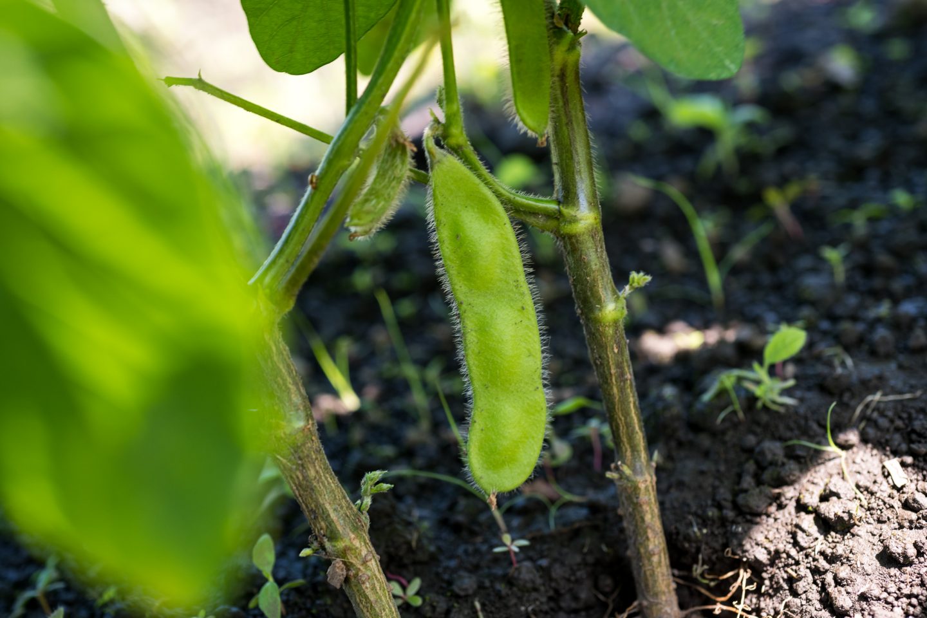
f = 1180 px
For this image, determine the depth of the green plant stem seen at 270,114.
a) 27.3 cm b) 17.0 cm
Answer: b)
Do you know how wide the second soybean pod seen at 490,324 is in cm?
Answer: 1.2 cm
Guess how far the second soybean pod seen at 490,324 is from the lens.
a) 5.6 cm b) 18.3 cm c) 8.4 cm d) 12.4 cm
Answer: b)
